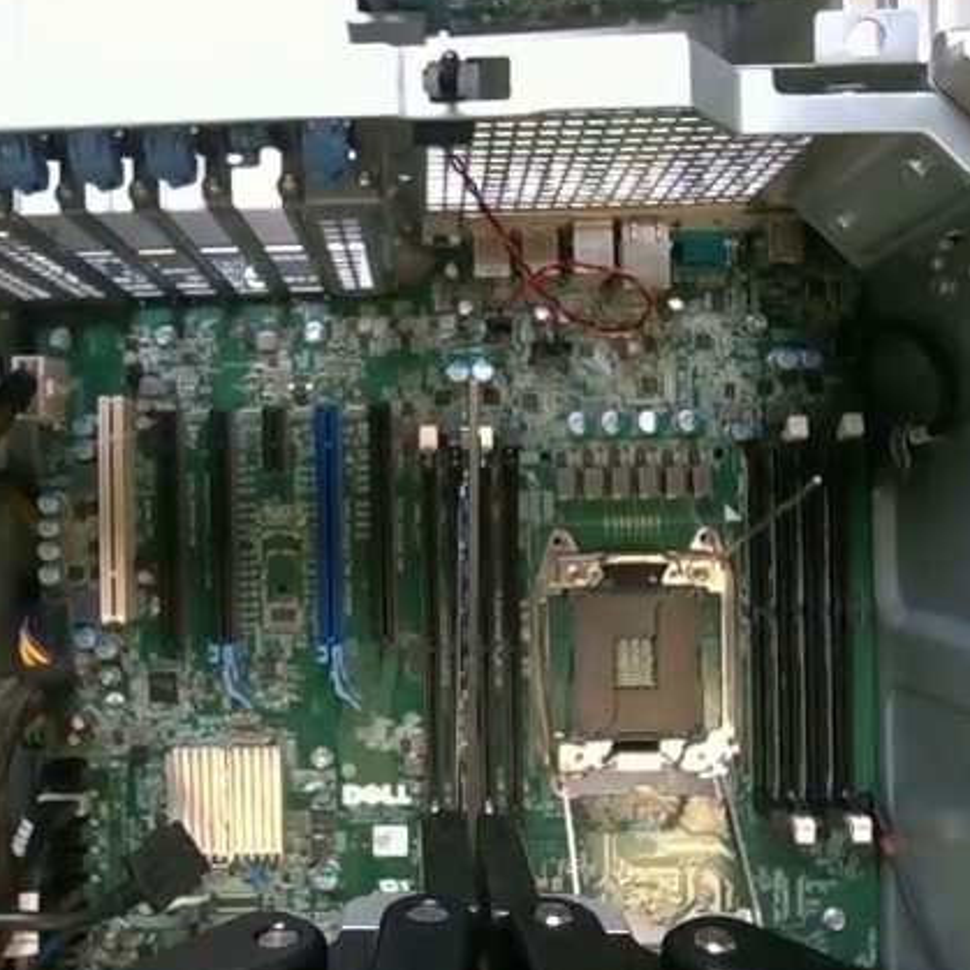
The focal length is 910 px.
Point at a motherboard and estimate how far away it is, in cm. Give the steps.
Location: (457, 545)
Opposite edges: (43, 626), (868, 588)
Size in pixels = sqrt((868 - 43)^2 + (626 - 588)^2) = 826 px
Physical size ≈ 31.4 cm
Distance = focal length * physical size / size in pixels = 910 * 31.4 / 826 = 34.6 cm
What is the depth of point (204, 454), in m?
0.356
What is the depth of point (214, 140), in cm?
24.3
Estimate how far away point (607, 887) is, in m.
0.350
